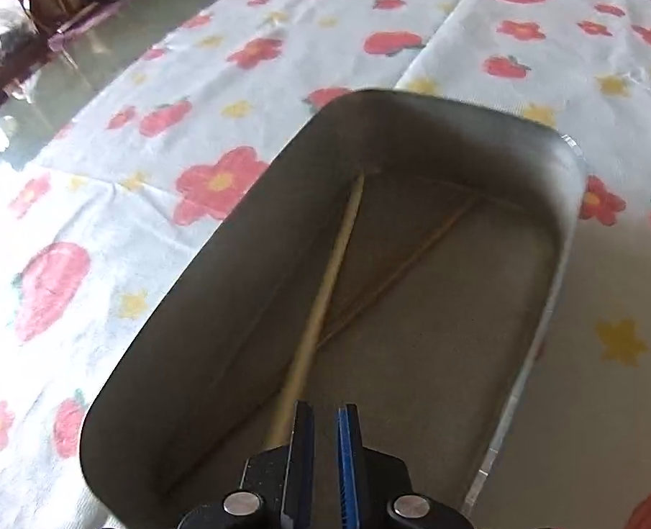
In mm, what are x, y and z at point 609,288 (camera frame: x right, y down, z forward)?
(131, 8, 175)

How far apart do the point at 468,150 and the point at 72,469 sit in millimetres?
249

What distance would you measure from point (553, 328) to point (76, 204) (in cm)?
32.7

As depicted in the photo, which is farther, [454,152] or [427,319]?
[454,152]

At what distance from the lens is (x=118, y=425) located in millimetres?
140

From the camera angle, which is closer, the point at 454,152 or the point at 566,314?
the point at 566,314

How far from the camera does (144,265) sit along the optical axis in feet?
0.80

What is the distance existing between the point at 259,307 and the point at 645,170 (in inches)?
9.21

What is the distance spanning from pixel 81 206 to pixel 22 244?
63mm

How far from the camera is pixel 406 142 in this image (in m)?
0.22

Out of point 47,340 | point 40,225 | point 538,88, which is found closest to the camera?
point 47,340

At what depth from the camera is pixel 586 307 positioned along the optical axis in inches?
6.79

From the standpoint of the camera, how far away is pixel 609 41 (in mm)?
303

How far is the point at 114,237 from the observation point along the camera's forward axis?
0.876ft

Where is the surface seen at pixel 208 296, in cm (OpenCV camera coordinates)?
(-4.6, 1.2, 17.0)

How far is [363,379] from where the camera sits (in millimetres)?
176

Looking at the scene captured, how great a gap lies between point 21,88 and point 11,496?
0.70 meters

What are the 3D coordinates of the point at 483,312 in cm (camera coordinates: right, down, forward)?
(6.8, 2.0, 18.1)

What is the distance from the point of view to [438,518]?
0.07 metres

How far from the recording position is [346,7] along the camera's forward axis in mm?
409

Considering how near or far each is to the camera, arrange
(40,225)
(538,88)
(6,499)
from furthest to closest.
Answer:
(40,225), (538,88), (6,499)

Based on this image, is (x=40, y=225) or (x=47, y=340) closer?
(x=47, y=340)

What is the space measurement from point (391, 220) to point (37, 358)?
0.726 ft
